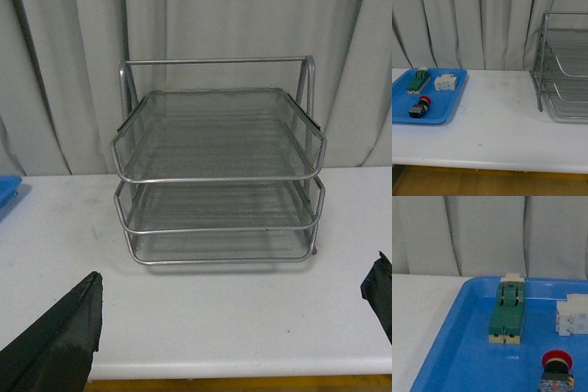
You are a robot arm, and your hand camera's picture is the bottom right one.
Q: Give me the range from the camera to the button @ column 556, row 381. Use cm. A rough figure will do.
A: 45cm
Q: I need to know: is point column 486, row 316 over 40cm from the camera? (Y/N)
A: Y
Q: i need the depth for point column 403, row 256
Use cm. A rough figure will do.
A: 76cm
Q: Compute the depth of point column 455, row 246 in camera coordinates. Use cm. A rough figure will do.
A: 74cm
